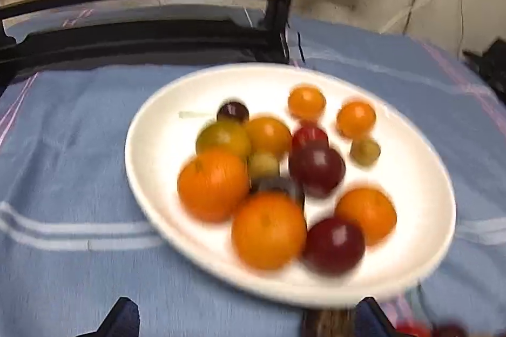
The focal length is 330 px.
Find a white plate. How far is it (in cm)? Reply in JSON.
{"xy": [163, 165], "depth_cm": 23.5}
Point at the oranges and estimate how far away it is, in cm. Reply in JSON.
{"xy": [268, 230], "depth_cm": 17.3}
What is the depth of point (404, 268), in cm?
19.1
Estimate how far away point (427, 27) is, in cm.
94.8
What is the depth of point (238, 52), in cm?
38.0
